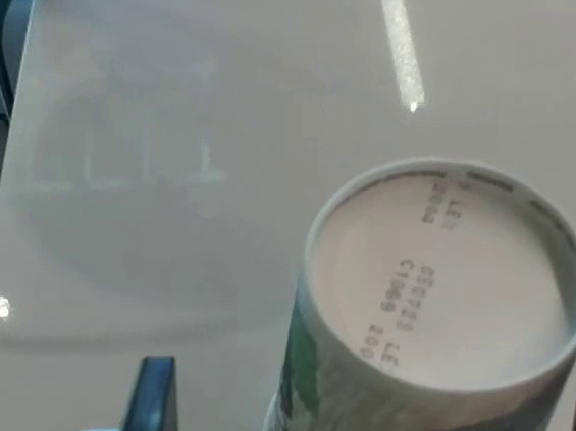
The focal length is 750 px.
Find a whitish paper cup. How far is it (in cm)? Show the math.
Position in the image: (442, 294)
Endpoints: (290, 331), (559, 392)
Size in the image = √((559 − 290)² + (392 − 331)²) = 276 px
True size ≈ 5.7 cm
Depth = focal length × true size / size in the image = 750 × 5.7 / 276 = 15.5 cm
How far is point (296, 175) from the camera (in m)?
0.320
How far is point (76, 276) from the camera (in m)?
0.299
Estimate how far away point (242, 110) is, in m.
0.342
